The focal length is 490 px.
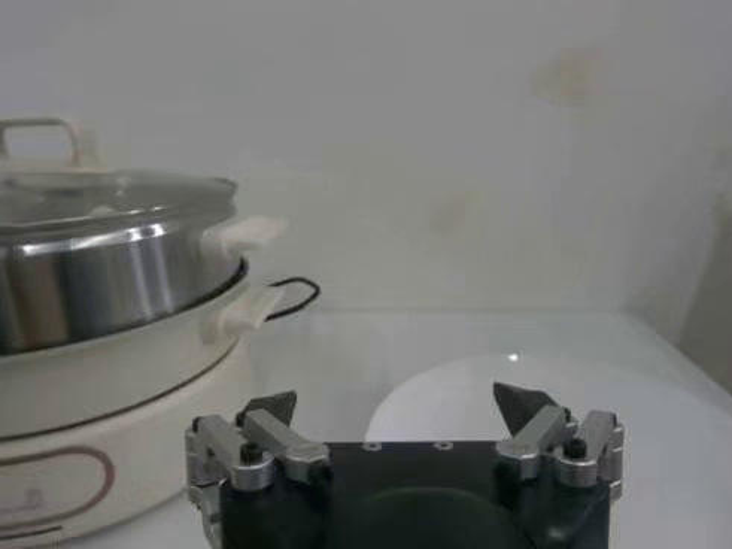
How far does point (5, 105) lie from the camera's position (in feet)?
2.256

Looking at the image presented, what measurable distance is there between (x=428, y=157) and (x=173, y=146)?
351 mm

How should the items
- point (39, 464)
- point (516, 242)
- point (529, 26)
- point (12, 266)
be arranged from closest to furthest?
point (12, 266), point (39, 464), point (529, 26), point (516, 242)

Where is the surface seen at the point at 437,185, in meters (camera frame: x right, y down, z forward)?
(0.098, -0.121, 0.674)

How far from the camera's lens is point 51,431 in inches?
12.47

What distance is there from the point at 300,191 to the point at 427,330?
0.258 metres

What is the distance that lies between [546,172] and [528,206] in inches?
2.00

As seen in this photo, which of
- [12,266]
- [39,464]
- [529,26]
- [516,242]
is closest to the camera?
[12,266]

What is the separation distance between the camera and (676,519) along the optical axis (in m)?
0.335

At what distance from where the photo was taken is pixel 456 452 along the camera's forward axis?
15.7 centimetres

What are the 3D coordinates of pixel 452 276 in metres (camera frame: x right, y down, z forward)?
(0.125, 0.003, 0.709)

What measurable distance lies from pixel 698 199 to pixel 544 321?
0.886 feet

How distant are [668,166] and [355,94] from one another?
0.432 metres

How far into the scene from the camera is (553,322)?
66.6cm

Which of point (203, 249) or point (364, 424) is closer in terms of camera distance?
point (203, 249)

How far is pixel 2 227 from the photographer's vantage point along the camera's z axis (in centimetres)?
27.7

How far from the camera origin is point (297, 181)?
683 mm

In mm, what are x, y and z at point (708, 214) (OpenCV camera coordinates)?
(477, -84, 671)

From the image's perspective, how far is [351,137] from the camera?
66.1cm

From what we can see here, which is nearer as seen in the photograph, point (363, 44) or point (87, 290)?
point (87, 290)

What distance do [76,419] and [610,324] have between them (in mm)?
621

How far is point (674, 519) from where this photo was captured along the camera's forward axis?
0.335m

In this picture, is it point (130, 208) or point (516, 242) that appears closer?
point (130, 208)
